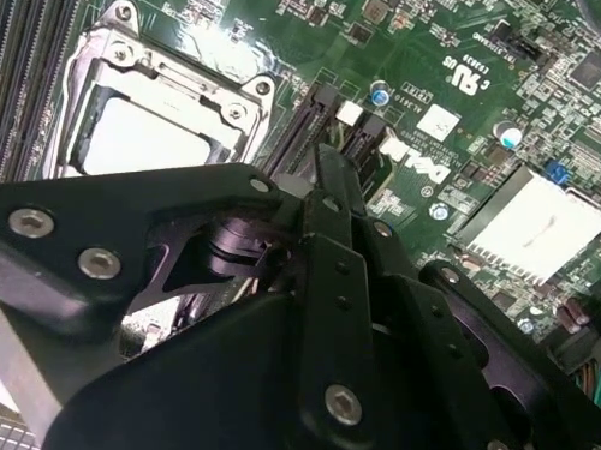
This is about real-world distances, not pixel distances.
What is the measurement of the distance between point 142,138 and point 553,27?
157 mm

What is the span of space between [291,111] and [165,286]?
104 millimetres

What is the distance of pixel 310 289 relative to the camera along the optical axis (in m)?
0.085

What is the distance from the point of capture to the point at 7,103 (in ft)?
0.598

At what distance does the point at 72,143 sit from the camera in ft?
0.620

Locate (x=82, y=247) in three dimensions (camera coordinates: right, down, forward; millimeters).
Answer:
(-34, 4, 73)

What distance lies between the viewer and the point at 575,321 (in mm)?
234

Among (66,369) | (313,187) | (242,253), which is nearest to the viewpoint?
(66,369)

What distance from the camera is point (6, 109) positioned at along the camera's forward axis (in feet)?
0.603

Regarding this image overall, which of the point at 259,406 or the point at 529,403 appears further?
the point at 529,403

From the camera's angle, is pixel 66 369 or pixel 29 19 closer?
pixel 66 369

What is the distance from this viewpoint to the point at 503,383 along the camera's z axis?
10.5cm

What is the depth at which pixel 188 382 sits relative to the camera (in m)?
0.066

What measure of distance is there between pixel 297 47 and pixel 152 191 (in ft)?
0.329

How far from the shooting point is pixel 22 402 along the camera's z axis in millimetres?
68

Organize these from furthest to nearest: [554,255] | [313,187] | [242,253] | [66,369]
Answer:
[554,255], [313,187], [242,253], [66,369]

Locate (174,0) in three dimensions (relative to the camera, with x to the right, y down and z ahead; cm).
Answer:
(-4.4, -7.9, 16.1)

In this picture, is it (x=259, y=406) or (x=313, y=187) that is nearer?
(x=259, y=406)

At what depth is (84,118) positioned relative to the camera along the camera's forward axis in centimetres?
18.2

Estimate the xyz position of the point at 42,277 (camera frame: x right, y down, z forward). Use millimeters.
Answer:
(-36, 7, 66)

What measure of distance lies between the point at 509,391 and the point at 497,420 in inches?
1.27

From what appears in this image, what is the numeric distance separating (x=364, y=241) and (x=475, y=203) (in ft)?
0.337

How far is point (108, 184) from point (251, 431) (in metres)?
0.052
